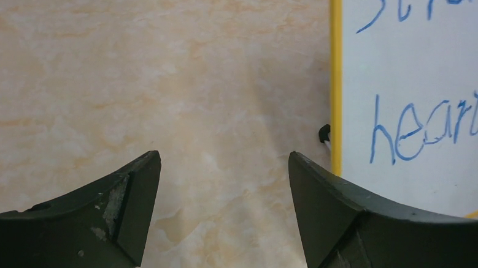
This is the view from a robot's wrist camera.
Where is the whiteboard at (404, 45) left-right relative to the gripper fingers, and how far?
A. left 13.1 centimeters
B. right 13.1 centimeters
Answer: B. right 13.1 centimeters
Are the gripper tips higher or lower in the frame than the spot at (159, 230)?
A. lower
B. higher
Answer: B. higher
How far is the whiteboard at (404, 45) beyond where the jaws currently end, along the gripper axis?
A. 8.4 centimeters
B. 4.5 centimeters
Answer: A. 8.4 centimeters
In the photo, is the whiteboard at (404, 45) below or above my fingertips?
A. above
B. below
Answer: A. above
